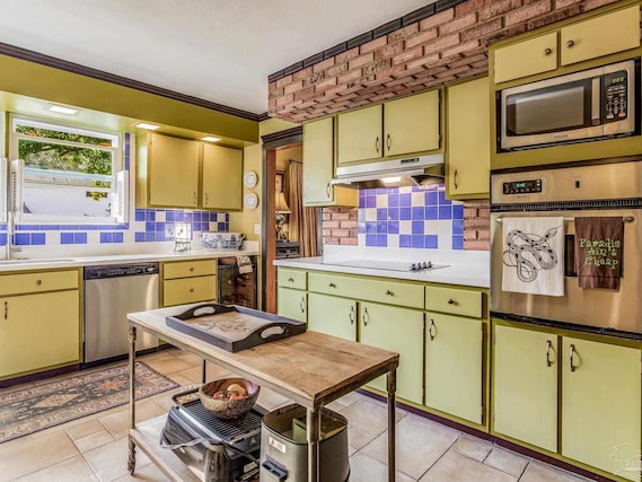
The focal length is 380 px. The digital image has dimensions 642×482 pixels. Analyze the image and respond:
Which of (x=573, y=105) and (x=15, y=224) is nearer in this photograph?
(x=573, y=105)

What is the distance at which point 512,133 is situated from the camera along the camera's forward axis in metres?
2.05

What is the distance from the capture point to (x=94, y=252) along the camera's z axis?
3837 millimetres

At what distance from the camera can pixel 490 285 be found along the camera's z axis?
212 centimetres

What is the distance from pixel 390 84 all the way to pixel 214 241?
2.82 meters

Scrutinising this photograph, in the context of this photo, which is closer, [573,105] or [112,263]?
[573,105]

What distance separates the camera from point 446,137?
263 cm

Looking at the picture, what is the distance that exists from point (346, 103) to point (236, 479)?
2662 mm

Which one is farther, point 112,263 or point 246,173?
point 246,173

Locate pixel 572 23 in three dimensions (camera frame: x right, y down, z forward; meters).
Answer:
(1.20, -1.04, 1.86)

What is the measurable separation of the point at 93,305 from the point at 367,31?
3075 millimetres

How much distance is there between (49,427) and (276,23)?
9.54 feet

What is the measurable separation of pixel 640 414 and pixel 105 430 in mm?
2771

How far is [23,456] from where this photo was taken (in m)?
1.99

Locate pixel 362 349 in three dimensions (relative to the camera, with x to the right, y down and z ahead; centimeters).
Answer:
(15, 39, 138)

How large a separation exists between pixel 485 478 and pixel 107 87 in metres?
3.91

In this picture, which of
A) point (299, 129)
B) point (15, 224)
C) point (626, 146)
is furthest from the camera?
point (299, 129)

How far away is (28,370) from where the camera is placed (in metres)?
2.89

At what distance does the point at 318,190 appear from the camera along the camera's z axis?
11.3 ft

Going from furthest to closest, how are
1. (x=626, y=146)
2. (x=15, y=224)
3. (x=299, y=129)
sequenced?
(x=299, y=129)
(x=15, y=224)
(x=626, y=146)

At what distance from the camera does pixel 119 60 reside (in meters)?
3.04

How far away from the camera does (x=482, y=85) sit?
2.45m

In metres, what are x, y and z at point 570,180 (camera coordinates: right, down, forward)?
(1.19, -0.29, 1.86)
